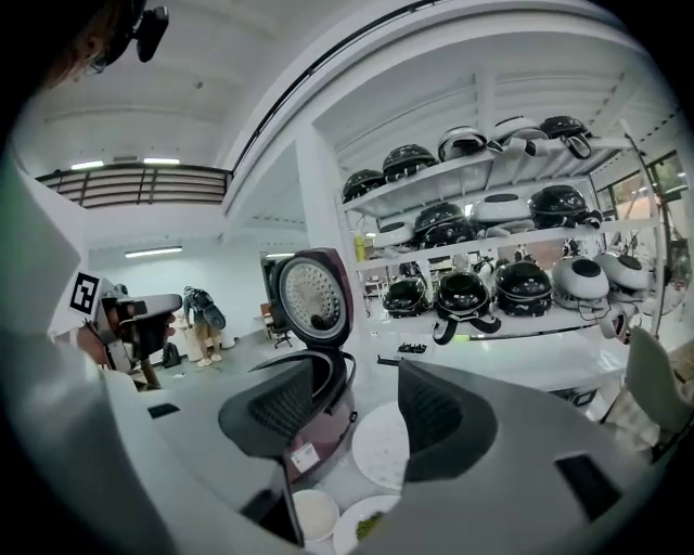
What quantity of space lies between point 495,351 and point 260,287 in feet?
16.39

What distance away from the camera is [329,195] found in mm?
1088

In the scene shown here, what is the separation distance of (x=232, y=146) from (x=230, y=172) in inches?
50.83

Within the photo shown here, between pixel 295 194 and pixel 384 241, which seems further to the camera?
pixel 295 194

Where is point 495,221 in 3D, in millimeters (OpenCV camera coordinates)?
(672, -287, 594)

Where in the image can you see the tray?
[380,443]

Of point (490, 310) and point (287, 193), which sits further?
point (287, 193)

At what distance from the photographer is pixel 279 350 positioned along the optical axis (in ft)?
10.84

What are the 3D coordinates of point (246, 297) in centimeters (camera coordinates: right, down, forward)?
(-280.0, 39.3, 397.8)

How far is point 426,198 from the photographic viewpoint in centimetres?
114.6

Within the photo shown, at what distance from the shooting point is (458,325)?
0.78 m

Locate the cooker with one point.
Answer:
[317,370]

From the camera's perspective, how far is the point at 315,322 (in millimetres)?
460

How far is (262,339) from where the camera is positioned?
4.05 meters

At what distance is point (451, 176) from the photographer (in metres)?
0.75

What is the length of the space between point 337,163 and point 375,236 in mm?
785

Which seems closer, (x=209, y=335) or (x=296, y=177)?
(x=296, y=177)

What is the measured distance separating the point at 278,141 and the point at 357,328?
1.92 m

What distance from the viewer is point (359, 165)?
208.6 centimetres
